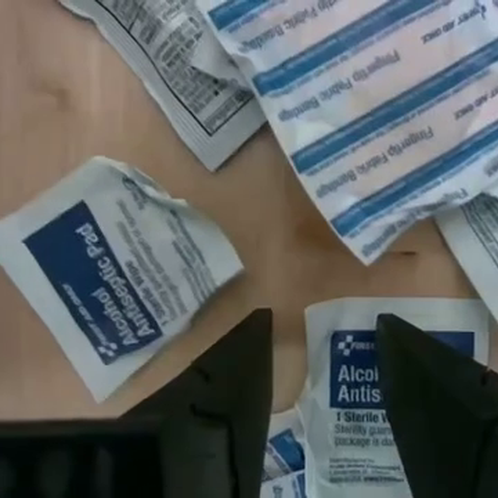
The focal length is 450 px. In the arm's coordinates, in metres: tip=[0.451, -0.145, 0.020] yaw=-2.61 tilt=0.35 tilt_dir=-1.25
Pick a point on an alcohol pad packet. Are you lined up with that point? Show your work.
Alcohol pad packet: pixel (354, 394)
Where the gripper would land: (327, 331)
Error right in the picture ≈ 0.006 m
Error up in the picture ≈ -0.015 m
Picture right, in the arm's axes = (cos(yaw), sin(yaw)) = (cos(-2.61), sin(-2.61)) = (-0.862, -0.507)
Picture up, in the arm's axes = (-sin(yaw), cos(yaw)) = (0.507, -0.862)
Move = error right * picture right + error up * picture up = 0.006 * (-0.862, -0.507) + (-0.015) * (0.507, -0.862) = (-0.013, 0.010) m
Target = tip + move = (0.451, -0.145) + (-0.013, 0.010) = (0.438, -0.135) m
Length of the move = sqrt((-0.013)^2 + 0.010^2) = 0.016 m
Lined up (within 0.02 m)? 0.016 < 0.02, so yes
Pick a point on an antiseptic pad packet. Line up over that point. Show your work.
Antiseptic pad packet: pixel (109, 270)
Where the gripper would land: (327, 331)
Error right in the picture ≈ -0.050 m
Error up in the picture ≈ 0.016 m
Picture right, in the arm's axes = (cos(yaw), sin(yaw)) = (cos(-2.61), sin(-2.61)) = (-0.862, -0.507)
Picture up, in the arm's axes = (-sin(yaw), cos(yaw)) = (0.507, -0.862)
Move = error right * picture right + error up * picture up = -0.050 * (-0.862, -0.507) + 0.016 * (0.507, -0.862) = (0.051, 0.012) m
Target = tip + move = (0.451, -0.145) + (0.051, 0.012) = (0.502, -0.133) m
Length of the move = sqrt(0.051^2 + 0.012^2) = 0.052 m
Lined up before moving (within 0.02 m)? 0.052 >= 0.02, so no
